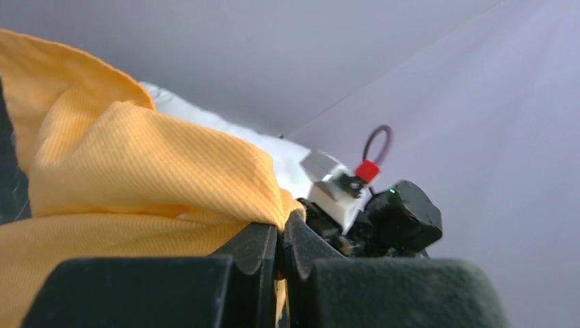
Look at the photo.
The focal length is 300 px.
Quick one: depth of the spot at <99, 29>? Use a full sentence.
The spot at <99, 29> lies at roughly 546 mm from the camera.
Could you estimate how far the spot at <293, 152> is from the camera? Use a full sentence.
The spot at <293, 152> has a depth from the camera of 745 mm.
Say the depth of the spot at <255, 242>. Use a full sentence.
In this image, the depth of the spot at <255, 242> is roughly 87 mm.
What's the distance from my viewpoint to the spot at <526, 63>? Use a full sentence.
The image puts the spot at <526, 63> at a depth of 711 mm.
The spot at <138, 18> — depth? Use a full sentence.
From where the picture was taken, the spot at <138, 18> is about 549 mm away.
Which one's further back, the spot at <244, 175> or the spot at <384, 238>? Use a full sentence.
Between the spot at <384, 238> and the spot at <244, 175>, the one that lies farther from the camera is the spot at <384, 238>.
